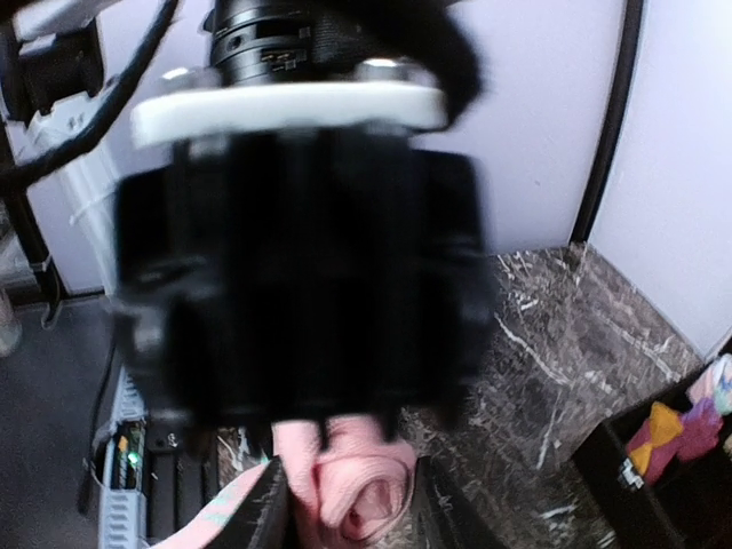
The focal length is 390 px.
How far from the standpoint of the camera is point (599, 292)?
0.584 metres

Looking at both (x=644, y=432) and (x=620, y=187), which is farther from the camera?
(x=620, y=187)

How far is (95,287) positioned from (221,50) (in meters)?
0.593

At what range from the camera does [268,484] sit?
7.6 centimetres

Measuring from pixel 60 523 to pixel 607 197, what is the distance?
0.995m

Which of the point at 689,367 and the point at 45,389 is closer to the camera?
the point at 45,389

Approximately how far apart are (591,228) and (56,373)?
990mm

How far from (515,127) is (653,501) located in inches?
22.17

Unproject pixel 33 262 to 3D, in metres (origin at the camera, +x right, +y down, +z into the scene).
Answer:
(-0.503, -0.020, 0.470)

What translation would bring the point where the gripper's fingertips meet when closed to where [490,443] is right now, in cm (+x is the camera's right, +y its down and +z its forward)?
(14.5, 12.8, 28.4)

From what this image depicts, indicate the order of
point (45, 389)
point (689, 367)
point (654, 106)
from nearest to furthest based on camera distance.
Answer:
1. point (45, 389)
2. point (689, 367)
3. point (654, 106)

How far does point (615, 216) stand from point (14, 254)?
1.216 meters

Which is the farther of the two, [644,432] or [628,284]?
[628,284]

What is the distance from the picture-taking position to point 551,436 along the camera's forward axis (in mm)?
379

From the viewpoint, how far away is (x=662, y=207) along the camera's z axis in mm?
537

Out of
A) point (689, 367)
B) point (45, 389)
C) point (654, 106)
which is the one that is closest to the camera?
point (45, 389)

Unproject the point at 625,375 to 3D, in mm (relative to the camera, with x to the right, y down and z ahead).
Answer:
(371, 138, 439)

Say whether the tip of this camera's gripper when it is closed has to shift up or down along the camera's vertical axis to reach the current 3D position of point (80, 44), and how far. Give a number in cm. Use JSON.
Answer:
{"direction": "up", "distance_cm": 25.1}

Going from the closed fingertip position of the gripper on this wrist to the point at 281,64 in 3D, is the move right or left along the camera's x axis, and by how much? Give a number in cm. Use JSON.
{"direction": "left", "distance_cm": 2.3}

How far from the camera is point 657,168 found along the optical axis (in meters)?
0.534

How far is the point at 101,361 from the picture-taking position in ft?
1.449

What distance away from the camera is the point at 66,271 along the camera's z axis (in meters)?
0.520

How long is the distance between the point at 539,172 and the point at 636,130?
0.713 ft

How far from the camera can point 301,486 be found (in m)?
0.078

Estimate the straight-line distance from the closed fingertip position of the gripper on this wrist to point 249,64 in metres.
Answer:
0.125

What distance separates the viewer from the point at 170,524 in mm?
291

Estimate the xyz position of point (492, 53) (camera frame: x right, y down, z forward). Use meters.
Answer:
(0.206, -0.332, 0.499)
